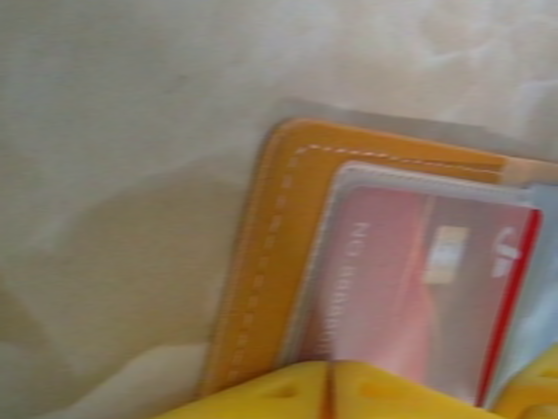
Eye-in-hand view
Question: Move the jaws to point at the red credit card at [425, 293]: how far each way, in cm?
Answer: right by 1.8 cm, up by 0.8 cm

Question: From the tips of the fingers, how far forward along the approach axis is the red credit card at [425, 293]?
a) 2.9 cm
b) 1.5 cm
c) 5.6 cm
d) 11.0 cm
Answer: b

